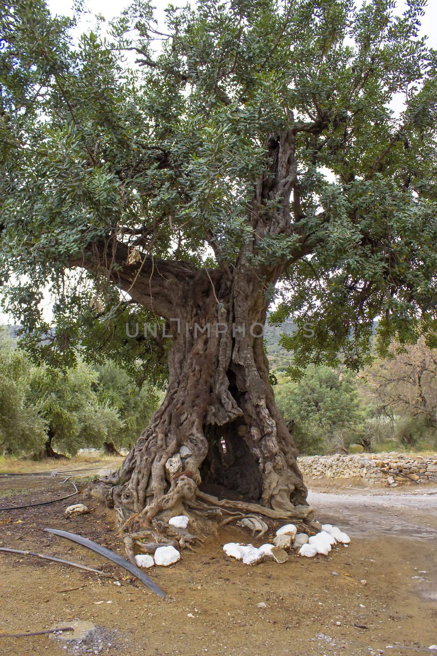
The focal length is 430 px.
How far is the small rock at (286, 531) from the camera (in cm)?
533.2
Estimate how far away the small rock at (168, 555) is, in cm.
452.3
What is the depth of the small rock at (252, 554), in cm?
475.4
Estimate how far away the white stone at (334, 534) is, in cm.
576.2
